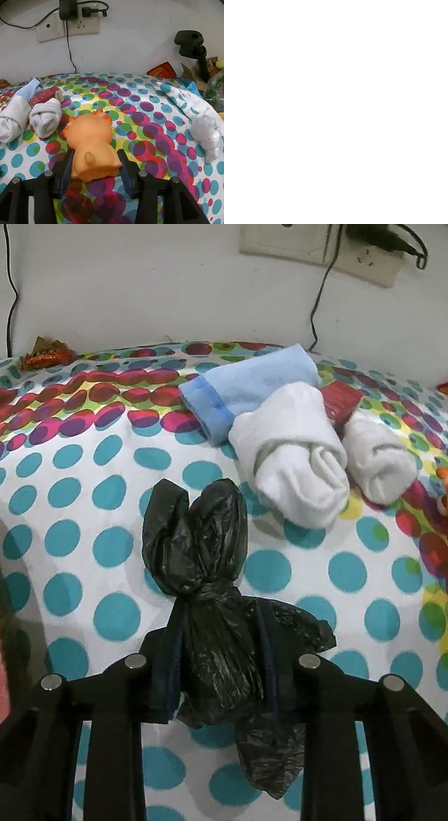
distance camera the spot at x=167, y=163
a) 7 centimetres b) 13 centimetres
b) 13 centimetres
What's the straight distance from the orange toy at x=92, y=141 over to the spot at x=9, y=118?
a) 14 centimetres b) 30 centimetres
a) 14 centimetres
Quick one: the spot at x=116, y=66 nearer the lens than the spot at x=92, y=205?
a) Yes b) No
b) No
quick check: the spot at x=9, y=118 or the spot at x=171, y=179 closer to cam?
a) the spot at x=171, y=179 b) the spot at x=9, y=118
a) the spot at x=171, y=179
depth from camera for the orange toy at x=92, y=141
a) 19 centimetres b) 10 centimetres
b) 10 centimetres
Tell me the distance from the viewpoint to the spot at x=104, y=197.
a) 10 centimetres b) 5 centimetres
a) 10 centimetres
